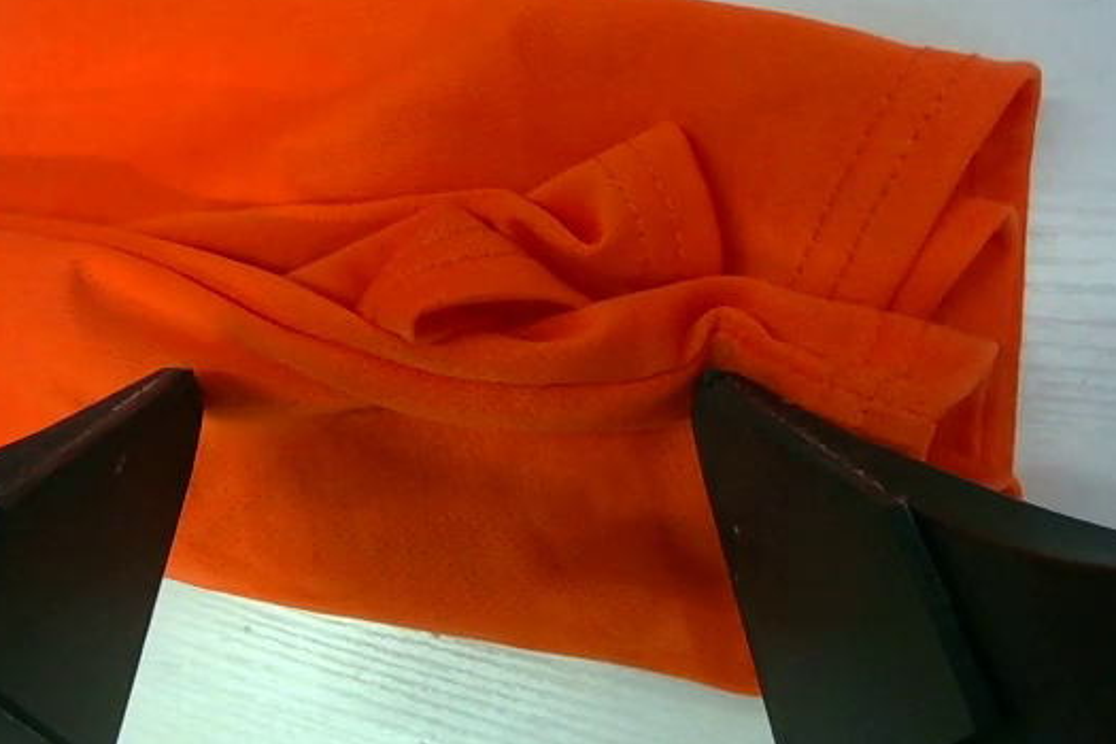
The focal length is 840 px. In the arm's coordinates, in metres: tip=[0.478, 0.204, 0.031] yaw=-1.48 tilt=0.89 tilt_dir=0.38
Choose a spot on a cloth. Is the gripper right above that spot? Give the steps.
Cloth: at (445, 226)
Where the gripper would land: (441, 387)
Offset right in the picture ≈ 0.004 m
Offset up in the picture ≈ 0.029 m
Picture right, in the arm's axes = (cos(yaw), sin(yaw)) = (cos(-1.48), sin(-1.48)) = (0.091, -0.996)
Picture up, in the arm's axes = (-sin(yaw), cos(yaw)) = (0.996, 0.091)
Move = offset right * picture right + offset up * picture up = 0.004 * (0.091, -0.996) + 0.029 * (0.996, 0.091) = (0.029, -0.001) m
Goal = tip + move = (0.478, 0.204) + (0.029, -0.001) = (0.507, 0.203) m
Length of the move = sqrt(0.029^2 + (-0.001)^2) = 0.029 m
Lined up (within 0.02 m)? 0.029 >= 0.02, so no
